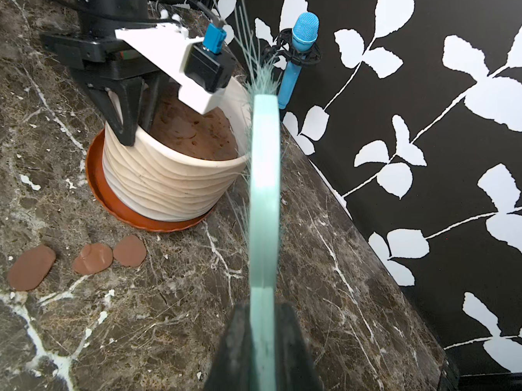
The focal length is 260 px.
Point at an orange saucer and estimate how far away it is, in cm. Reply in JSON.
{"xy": [103, 193], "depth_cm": 36.7}
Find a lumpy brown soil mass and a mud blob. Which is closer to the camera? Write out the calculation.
Lumpy brown soil mass: pixel (199, 135), depth: about 39.6 cm
Mud blob: pixel (31, 267), depth: about 30.2 cm
Compare the depths: 30.2 < 39.6
Answer: mud blob
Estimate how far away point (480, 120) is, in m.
0.48
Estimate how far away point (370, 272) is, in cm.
60.2
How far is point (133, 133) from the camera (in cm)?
26.7
